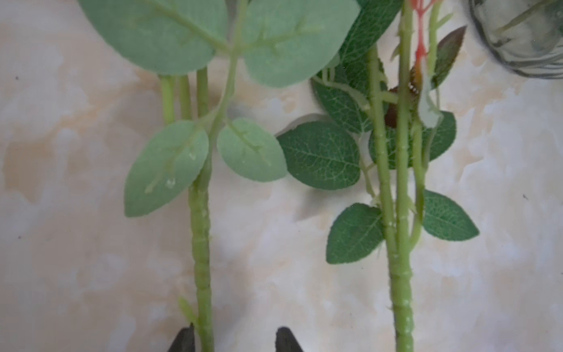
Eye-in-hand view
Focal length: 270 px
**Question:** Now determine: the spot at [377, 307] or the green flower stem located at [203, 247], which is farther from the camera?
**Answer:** the spot at [377, 307]

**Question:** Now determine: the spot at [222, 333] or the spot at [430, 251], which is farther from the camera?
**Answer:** the spot at [430, 251]

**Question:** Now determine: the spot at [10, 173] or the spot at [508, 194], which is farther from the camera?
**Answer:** the spot at [508, 194]

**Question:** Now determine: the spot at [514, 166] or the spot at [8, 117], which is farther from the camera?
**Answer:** the spot at [514, 166]

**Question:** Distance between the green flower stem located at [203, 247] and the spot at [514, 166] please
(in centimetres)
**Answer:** 19.1 cm

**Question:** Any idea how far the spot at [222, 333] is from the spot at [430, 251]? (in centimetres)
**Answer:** 11.1 cm

